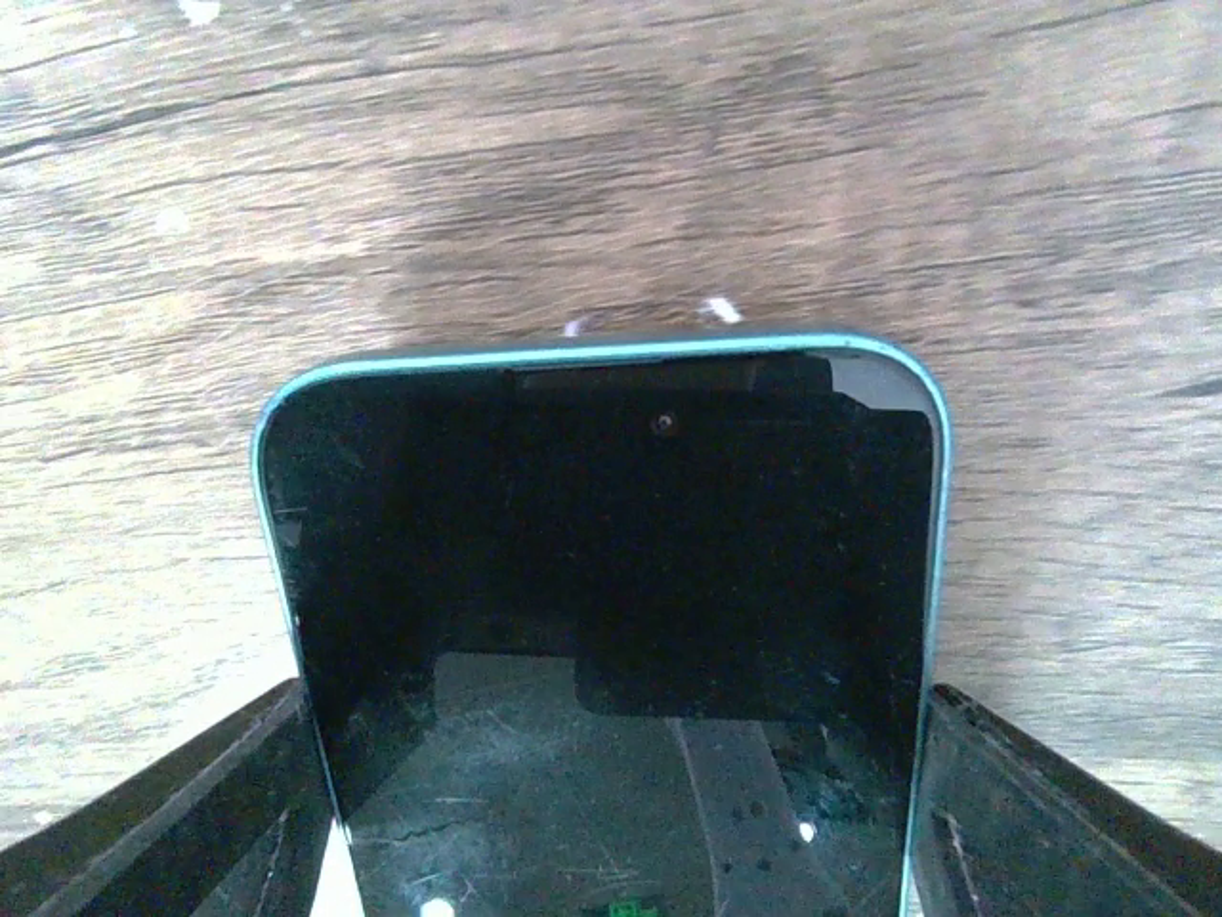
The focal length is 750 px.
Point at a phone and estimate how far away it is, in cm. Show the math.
Pixel: (608, 591)
Edges: (289, 624), (932, 624)
Apparent span = 932 - 289 = 643 px
Physical span ≈ 7.1 cm
Distance = focal length · physical span / apparent span = 750 · 7.1 / 643 = 8.3 cm
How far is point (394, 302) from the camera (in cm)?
9.2
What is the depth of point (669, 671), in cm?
8.3
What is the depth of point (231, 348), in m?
0.098
